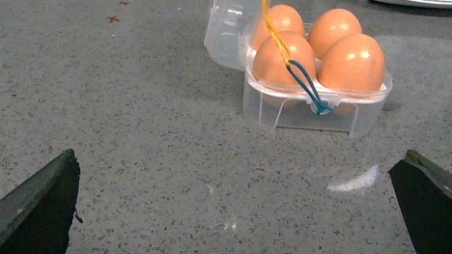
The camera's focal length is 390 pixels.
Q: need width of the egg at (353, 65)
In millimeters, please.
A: The egg at (353, 65) is approximately 41 millimeters in width.
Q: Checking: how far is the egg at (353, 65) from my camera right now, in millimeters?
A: The z-distance from the camera to the egg at (353, 65) is 249 millimeters.
